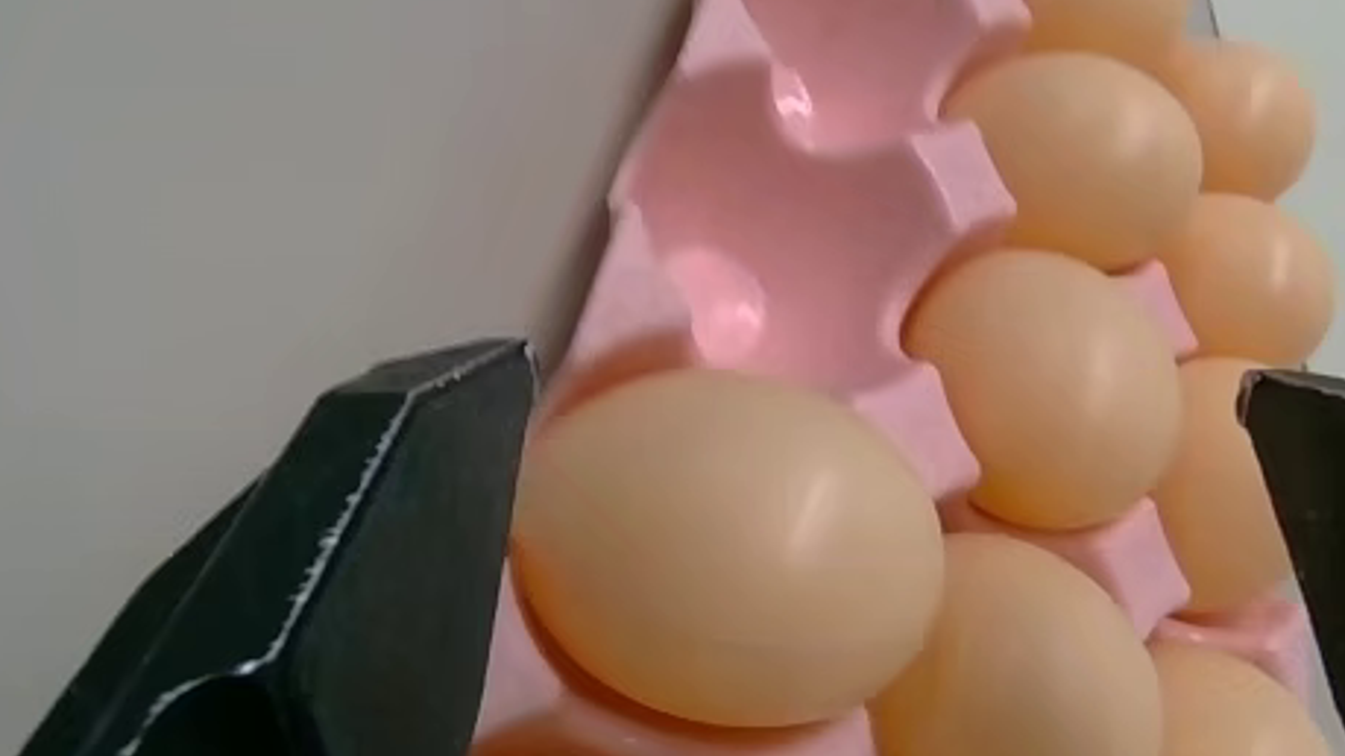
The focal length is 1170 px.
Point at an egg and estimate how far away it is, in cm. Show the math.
Location: (725, 546)
Endpoints: (685, 719), (770, 381)
Span in the image = √((770 − 685)² + (719 − 381)²) = 349 px
Actual span ≈ 3.7 cm
Depth = focal length × actual span ÷ span in the image = 1170 × 3.7 ÷ 349 = 12.4 cm
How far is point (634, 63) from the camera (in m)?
0.19
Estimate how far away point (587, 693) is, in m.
0.12
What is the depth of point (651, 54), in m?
0.20
